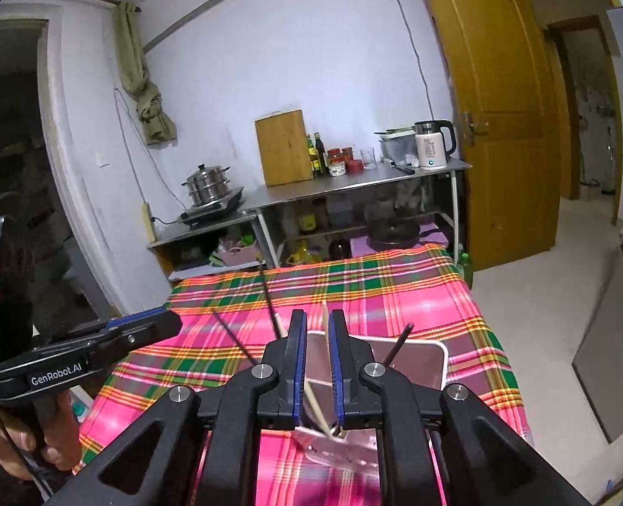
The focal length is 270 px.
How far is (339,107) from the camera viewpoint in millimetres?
1450

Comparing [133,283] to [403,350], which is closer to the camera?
[403,350]

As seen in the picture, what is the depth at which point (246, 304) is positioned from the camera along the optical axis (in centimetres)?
59.8

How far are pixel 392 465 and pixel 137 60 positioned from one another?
1.98 m

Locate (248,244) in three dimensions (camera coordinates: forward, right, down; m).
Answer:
(1.404, -0.336, -0.046)

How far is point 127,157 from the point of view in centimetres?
124.9

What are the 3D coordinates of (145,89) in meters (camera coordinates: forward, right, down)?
(1.298, -1.121, -1.093)

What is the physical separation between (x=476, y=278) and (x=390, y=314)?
4.347ft

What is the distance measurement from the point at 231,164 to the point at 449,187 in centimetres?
137.4

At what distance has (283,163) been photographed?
1579 millimetres

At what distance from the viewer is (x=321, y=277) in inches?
24.46

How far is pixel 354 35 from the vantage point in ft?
4.02

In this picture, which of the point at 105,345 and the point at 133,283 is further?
the point at 133,283

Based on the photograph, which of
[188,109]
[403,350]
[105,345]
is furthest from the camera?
[188,109]

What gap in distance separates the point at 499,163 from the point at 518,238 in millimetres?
537

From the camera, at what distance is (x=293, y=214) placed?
5.317ft

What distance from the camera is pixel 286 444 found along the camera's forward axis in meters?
0.28

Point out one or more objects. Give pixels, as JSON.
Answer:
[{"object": "wooden chopstick", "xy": [325, 332]}]
